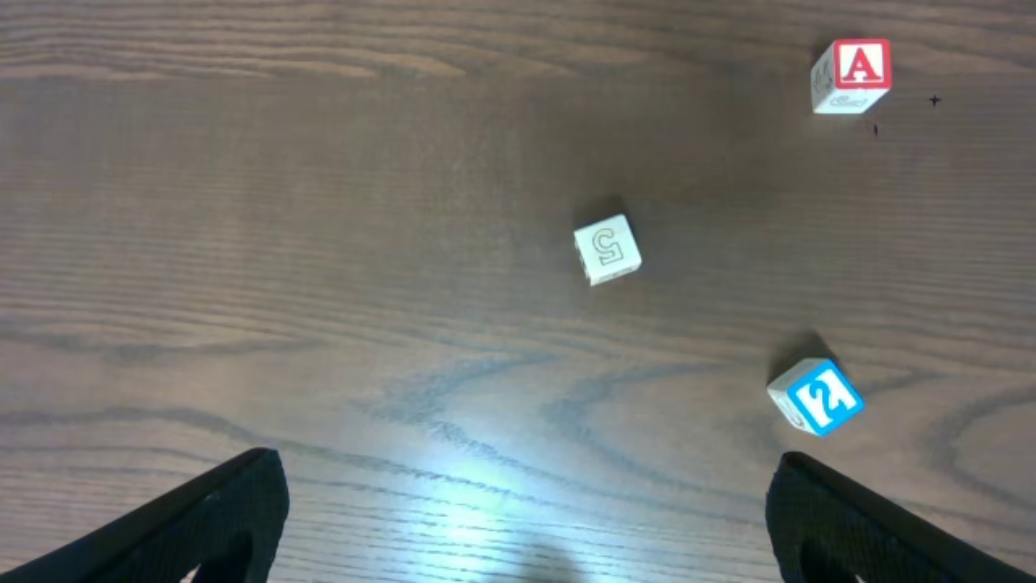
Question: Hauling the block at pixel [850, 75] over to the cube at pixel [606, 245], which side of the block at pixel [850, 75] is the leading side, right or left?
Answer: left

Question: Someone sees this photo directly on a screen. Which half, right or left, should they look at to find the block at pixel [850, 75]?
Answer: right

